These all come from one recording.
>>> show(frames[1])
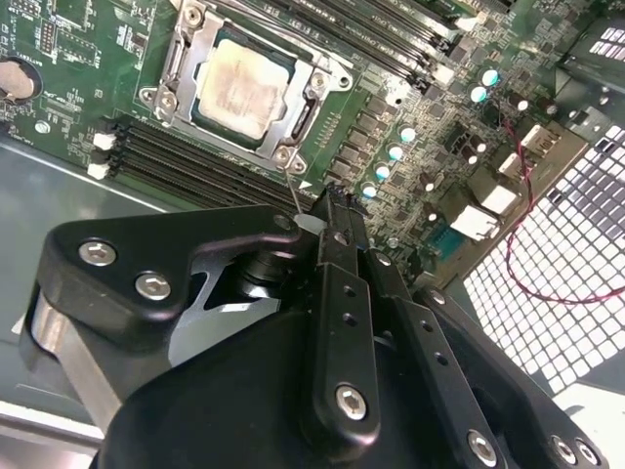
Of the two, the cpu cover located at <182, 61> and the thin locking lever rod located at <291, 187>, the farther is the thin locking lever rod.
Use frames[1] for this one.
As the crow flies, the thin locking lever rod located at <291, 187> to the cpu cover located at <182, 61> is 0.091 metres.
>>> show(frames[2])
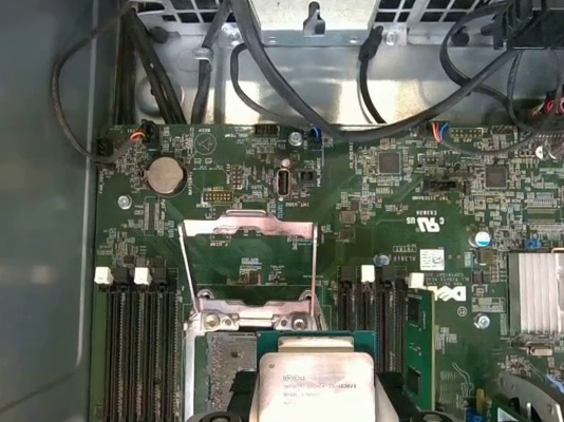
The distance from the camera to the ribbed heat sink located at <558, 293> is 0.206 metres.
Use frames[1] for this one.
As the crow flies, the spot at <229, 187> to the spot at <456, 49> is 0.146 metres.
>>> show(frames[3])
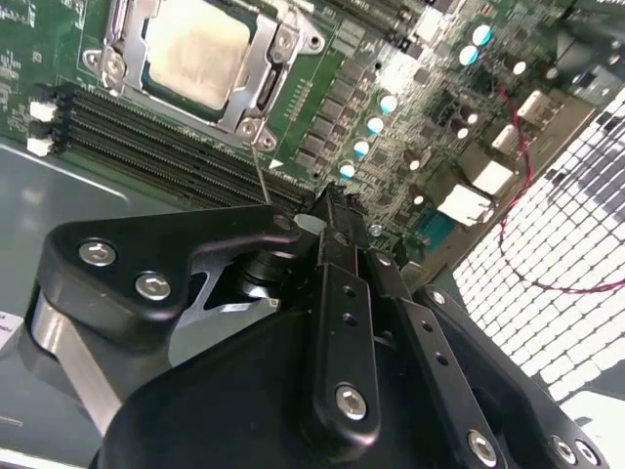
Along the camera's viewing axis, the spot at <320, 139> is 0.202 metres out.
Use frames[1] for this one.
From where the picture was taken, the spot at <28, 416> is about 0.129 metres away.
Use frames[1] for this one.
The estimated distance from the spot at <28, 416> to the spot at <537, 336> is 0.203 metres.
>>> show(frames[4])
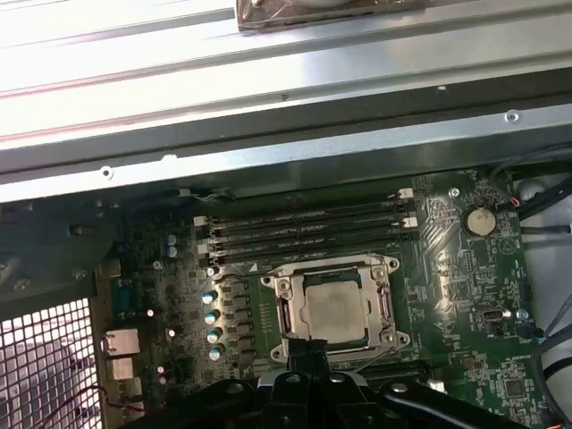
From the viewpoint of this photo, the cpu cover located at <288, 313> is 0.260 metres away.
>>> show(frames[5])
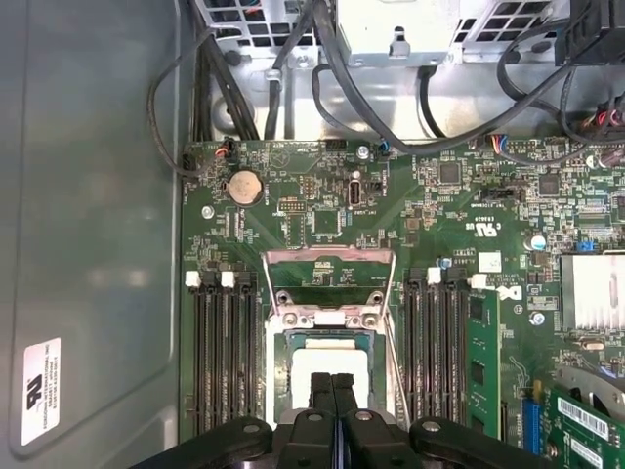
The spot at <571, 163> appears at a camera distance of 0.228 metres.
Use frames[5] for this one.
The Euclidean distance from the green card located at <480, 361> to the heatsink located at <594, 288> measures 0.077 metres.
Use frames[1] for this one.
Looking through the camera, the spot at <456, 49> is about 0.182 metres away.
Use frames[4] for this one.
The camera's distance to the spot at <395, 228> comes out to 0.260 metres.
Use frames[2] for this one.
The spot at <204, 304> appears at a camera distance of 0.224 metres.
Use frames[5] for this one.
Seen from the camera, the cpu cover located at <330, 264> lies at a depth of 0.231 metres.
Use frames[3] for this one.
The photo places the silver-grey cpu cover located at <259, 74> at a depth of 0.185 metres.
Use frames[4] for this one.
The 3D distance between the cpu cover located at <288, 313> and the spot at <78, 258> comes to 0.142 metres.
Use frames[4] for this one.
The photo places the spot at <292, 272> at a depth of 0.263 metres.
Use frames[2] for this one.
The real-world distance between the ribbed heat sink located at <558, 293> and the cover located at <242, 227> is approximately 0.166 metres.
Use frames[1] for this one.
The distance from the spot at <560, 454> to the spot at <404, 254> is 0.200 metres.
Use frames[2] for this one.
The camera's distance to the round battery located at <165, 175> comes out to 0.229 metres.
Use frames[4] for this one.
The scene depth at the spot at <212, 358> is 0.258 metres.
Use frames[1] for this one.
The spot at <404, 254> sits 0.272 metres from the camera.
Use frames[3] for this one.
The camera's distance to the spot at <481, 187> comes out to 0.190 metres.
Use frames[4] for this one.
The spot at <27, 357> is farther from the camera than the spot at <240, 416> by 0.075 metres.
